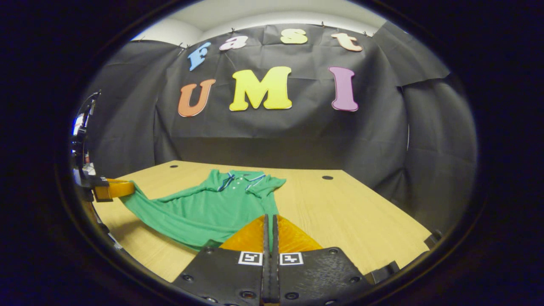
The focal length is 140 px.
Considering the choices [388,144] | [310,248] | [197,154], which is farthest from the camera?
[197,154]

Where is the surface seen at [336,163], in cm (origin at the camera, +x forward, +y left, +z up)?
(71.9, -36.3, -4.7)

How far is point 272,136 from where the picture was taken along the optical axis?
698 millimetres

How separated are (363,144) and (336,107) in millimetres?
268

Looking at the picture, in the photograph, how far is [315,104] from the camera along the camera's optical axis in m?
0.632

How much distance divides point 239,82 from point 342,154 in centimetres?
76.1

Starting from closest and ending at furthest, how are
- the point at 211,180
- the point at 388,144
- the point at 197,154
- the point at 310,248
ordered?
the point at 310,248 → the point at 211,180 → the point at 388,144 → the point at 197,154

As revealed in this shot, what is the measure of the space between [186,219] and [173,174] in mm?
415

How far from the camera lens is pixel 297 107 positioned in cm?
65.5

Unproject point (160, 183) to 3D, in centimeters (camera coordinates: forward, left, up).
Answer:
(42.1, 48.1, -12.9)

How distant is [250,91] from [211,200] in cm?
65.5

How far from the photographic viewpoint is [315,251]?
62mm

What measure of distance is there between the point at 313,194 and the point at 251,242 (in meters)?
0.396

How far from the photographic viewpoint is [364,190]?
0.430 m

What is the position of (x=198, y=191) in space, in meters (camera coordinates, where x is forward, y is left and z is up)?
(0.404, 0.256, -0.135)

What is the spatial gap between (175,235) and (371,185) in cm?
89.5

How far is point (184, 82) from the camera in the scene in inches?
28.63

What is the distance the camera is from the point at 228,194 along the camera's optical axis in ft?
1.358

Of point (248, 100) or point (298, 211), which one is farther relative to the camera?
point (248, 100)

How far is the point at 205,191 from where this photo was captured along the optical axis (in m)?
0.409

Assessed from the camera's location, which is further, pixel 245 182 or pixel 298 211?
pixel 245 182

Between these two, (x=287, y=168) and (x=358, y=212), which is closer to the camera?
(x=358, y=212)

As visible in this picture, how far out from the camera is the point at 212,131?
28.50 inches
